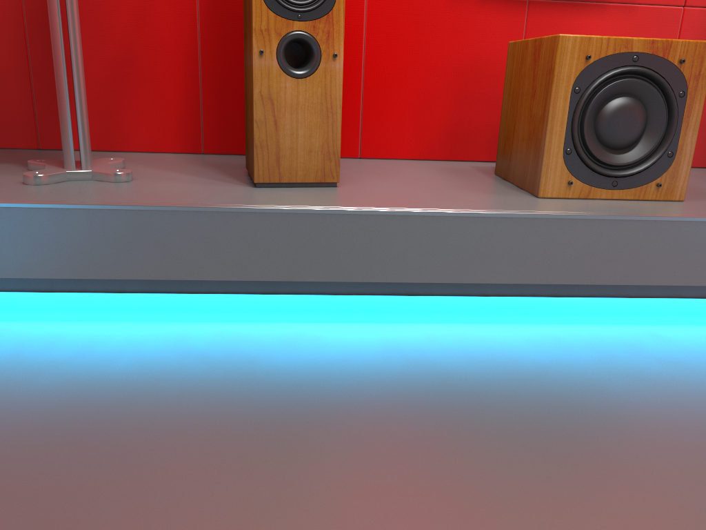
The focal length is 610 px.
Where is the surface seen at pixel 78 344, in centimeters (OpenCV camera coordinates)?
(-52, 15, 117)

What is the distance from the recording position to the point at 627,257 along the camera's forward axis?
1297 mm

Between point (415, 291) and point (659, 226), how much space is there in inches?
21.9

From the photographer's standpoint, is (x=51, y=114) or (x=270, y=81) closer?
(x=270, y=81)

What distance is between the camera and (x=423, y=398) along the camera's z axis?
1.02 m

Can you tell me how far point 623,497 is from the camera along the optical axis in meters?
0.79

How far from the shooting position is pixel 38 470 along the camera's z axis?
0.80 meters

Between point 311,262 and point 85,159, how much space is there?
623 mm

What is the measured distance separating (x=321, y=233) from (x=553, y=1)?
120 centimetres

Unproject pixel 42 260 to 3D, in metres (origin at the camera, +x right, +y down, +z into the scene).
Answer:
(-0.61, -0.01, 1.21)

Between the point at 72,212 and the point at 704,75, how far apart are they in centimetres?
138

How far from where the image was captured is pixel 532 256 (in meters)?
1.28

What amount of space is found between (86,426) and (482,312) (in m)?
0.86

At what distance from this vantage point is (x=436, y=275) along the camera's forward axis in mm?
1277

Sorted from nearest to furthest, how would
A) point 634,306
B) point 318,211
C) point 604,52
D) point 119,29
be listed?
point 318,211
point 604,52
point 634,306
point 119,29

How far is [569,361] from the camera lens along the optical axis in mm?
1172

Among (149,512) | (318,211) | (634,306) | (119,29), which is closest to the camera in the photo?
(149,512)

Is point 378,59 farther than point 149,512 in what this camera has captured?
Yes

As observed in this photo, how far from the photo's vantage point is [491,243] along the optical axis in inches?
49.8

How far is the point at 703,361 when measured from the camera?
3.93 ft

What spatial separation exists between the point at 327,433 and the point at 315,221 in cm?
46

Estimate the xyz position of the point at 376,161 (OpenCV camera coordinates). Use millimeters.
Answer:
(76, -330, 1944)

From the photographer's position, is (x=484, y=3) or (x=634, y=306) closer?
(x=634, y=306)
